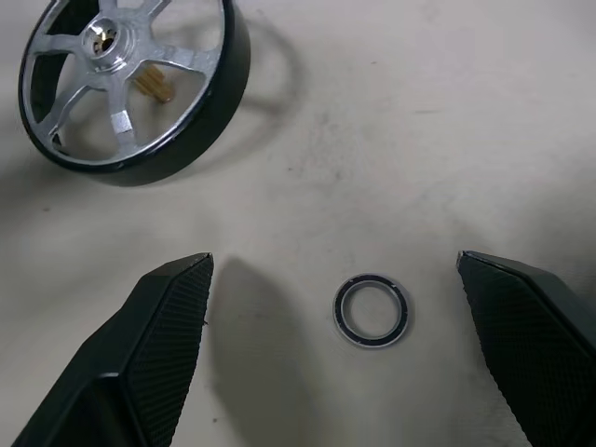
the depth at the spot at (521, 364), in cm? about 7 cm
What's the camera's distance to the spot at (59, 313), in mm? about 106 mm
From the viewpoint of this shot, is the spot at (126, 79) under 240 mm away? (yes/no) yes
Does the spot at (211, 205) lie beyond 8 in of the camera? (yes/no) no
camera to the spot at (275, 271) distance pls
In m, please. about 0.11 m
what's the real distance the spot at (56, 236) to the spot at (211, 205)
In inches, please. about 2 in
